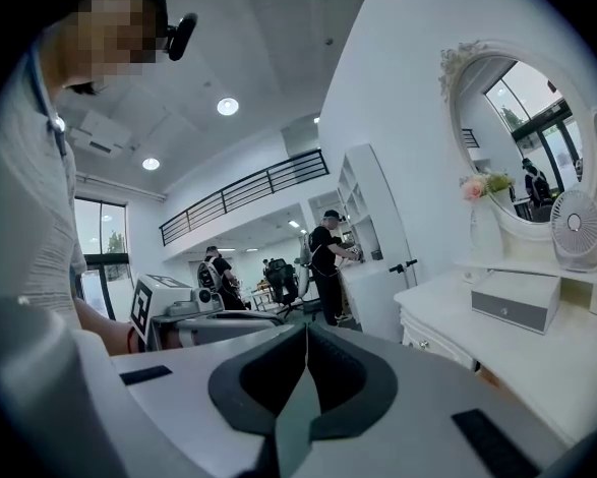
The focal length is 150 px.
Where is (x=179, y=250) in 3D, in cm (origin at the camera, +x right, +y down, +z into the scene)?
(-391.7, 34.7, 437.0)

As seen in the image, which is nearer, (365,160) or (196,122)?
(365,160)

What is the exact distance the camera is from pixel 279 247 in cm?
480.5

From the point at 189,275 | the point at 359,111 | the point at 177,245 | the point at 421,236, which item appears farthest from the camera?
the point at 189,275

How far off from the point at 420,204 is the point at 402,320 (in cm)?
74.4

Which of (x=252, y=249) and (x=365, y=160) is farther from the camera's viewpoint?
(x=252, y=249)

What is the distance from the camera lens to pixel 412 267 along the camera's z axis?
44.75 inches

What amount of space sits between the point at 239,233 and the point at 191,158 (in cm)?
297.9

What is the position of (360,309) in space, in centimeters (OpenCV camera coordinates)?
(54.6, 62.5, 121.3)

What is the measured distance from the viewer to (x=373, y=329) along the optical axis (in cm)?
118.0

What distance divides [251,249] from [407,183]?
465.5 centimetres

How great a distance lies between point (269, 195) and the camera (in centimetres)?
393.0

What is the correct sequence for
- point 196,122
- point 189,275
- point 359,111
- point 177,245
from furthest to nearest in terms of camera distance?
1. point 189,275
2. point 177,245
3. point 196,122
4. point 359,111

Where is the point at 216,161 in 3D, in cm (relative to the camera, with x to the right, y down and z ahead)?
(-264.1, -249.4, 435.0)

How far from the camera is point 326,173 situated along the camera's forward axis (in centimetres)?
377.2

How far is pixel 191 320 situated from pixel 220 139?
17.625 feet

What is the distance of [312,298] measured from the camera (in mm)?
2781

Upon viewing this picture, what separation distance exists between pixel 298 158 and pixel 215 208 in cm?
279.4

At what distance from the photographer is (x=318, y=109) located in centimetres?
369.4

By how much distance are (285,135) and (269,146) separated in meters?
0.608

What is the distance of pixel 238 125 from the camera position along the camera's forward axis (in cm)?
371.5

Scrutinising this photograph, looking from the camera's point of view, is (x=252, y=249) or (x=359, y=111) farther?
(x=252, y=249)

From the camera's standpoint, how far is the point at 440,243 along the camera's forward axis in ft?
2.350
